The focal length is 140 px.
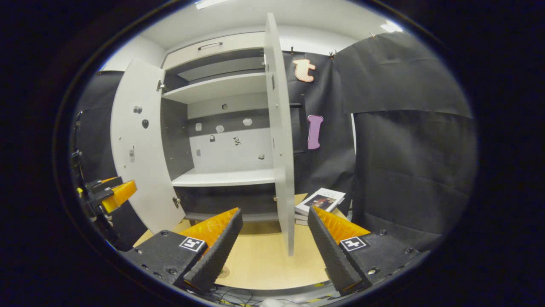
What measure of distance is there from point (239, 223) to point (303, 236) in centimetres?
56.9

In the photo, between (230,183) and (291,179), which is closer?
(291,179)

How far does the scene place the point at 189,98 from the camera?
1.737 ft

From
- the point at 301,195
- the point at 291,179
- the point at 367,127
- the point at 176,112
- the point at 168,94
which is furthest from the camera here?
the point at 301,195

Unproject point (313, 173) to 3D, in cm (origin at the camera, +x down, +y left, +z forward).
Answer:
(14.9, -31.5, 102.7)

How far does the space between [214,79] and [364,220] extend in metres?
1.386

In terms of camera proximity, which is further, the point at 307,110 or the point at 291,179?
the point at 307,110

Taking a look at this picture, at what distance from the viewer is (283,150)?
21.6 cm

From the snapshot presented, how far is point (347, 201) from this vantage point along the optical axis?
1059 millimetres

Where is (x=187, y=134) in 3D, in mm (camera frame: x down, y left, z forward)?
(-142, 480, 647)

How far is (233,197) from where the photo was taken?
0.727 m

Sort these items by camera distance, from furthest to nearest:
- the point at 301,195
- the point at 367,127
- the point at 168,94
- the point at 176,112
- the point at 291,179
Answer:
the point at 301,195 → the point at 367,127 → the point at 176,112 → the point at 168,94 → the point at 291,179

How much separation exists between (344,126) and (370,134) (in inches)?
10.27

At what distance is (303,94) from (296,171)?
0.657 meters

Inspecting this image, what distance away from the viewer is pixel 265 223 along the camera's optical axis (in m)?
0.669

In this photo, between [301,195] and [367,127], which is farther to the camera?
[301,195]

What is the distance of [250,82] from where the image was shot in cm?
49.0

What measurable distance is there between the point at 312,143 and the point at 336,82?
610 mm

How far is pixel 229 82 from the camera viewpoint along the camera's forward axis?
45.1 centimetres

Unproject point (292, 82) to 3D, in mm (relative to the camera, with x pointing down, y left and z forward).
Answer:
(-616, -146, 860)

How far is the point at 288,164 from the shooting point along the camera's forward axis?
0.702 feet

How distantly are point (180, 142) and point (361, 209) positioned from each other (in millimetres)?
1341

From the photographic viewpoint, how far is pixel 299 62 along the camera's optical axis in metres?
0.814
